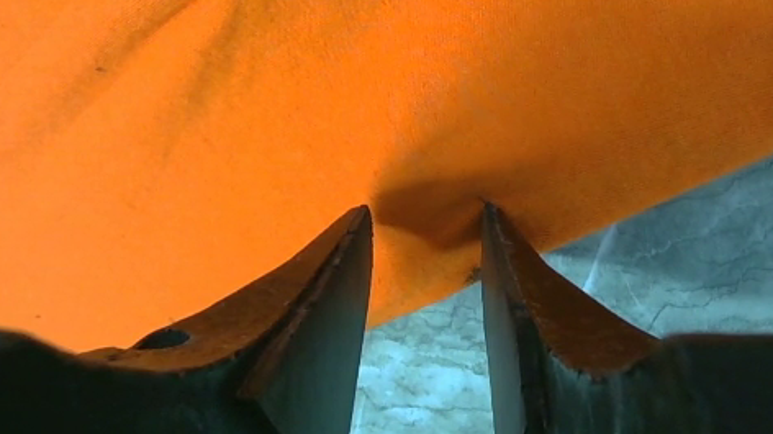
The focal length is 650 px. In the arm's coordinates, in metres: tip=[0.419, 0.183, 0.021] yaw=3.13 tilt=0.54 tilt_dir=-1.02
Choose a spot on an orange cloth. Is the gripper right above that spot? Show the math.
Orange cloth: pixel (235, 0)
Where the gripper would land: (426, 222)
Gap right in the image ≈ -0.039 m
Gap up in the image ≈ 0.051 m
Image right, in the arm's axes = (cos(yaw), sin(yaw)) = (cos(3.13), sin(3.13)) = (-1.000, 0.012)
Image up, in the arm's axes = (-sin(yaw), cos(yaw)) = (-0.012, -1.000)
Move = gap right × image right + gap up × image up = -0.039 × (-1.000, 0.012) + 0.051 × (-0.012, -1.000) = (0.038, -0.051) m
Goal = tip + move = (0.419, 0.183) + (0.038, -0.051) = (0.457, 0.132) m
Length of the move = √(0.038² + (-0.051)²) = 0.064 m
Lined up (within 0.02 m)? 0.064 ≥ 0.02, so no
